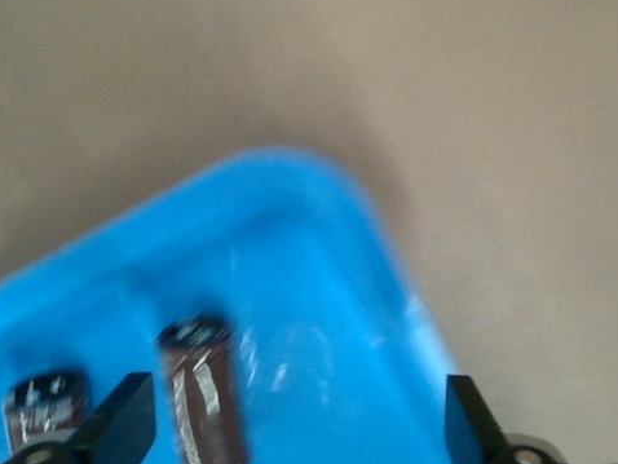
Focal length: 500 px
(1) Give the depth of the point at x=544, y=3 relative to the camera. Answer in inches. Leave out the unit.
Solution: 6.8
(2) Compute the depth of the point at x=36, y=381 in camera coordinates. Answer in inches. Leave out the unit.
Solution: 8.1
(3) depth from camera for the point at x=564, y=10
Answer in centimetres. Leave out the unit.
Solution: 17.3
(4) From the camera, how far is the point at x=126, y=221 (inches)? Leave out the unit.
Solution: 6.5
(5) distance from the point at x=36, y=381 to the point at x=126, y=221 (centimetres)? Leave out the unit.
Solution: 8.9
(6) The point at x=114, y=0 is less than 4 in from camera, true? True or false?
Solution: false
